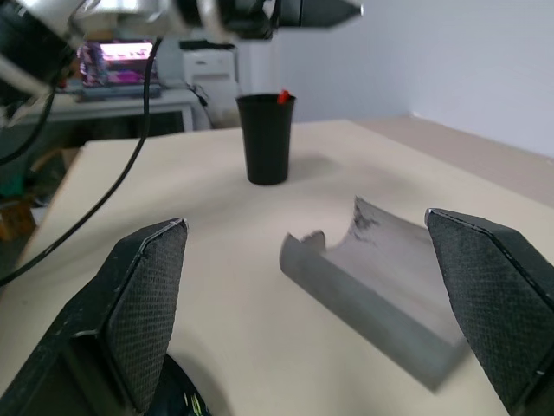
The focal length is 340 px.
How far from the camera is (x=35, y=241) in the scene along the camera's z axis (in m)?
0.349

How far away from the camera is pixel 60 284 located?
0.289 metres

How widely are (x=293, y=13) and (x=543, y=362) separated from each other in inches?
10.50

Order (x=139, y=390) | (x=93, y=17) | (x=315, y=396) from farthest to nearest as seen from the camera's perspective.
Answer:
(x=93, y=17)
(x=315, y=396)
(x=139, y=390)

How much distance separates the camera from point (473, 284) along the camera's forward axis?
7.8cm

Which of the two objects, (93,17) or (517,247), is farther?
(93,17)

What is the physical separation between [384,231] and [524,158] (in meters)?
0.427

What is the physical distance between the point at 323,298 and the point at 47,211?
361mm

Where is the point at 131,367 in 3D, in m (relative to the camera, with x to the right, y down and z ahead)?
(-0.026, 0.030, 0.063)

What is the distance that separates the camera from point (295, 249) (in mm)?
280

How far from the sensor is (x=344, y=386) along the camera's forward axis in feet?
0.671

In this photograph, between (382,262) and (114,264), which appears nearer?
(114,264)

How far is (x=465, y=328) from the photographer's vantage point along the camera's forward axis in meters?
0.082

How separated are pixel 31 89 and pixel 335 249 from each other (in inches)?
11.50

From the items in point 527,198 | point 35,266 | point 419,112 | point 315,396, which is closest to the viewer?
point 315,396

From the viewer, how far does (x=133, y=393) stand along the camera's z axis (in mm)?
64

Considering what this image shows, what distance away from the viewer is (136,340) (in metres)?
0.065

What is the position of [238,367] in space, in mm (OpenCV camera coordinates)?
(-22, 102, 217)

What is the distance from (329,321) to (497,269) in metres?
0.197

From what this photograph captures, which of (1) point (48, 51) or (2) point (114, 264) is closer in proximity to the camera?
(2) point (114, 264)

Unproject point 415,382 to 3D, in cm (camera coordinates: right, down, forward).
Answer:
(8.8, 10.7, 20.6)

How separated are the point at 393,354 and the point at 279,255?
0.138 m

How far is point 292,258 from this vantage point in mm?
283
